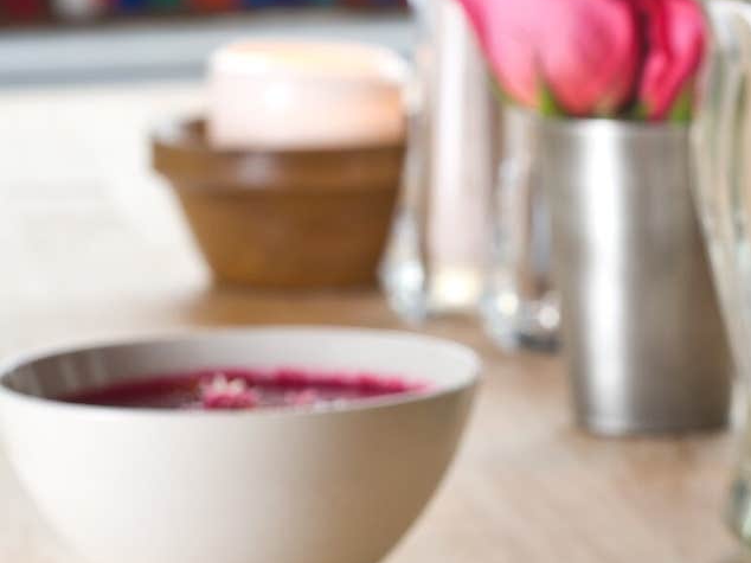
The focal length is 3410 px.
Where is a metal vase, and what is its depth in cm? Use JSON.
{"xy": [633, 279], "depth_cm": 97.7}
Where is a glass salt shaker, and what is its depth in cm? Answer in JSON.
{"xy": [442, 56], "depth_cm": 114.4}
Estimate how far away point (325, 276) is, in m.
1.221
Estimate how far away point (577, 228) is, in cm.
98.2
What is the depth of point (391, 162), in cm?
119.5
